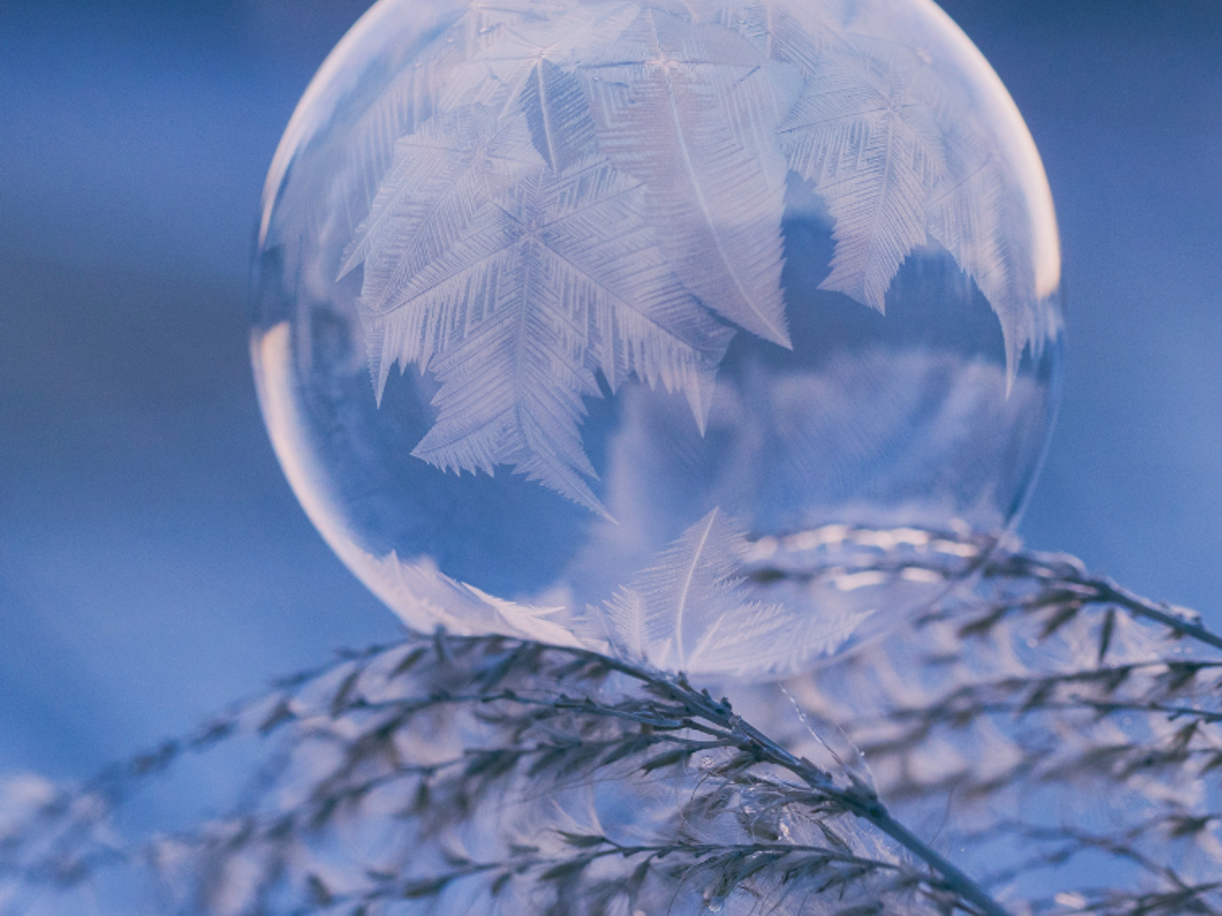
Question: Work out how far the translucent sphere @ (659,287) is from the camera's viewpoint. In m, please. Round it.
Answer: 0.12 meters

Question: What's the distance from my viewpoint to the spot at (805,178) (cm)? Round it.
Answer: 12 centimeters

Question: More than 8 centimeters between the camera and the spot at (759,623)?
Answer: yep

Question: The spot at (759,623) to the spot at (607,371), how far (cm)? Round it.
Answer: 3 centimeters

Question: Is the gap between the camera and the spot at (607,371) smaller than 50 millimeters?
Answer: nope

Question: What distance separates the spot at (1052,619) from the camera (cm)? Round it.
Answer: 15 centimeters

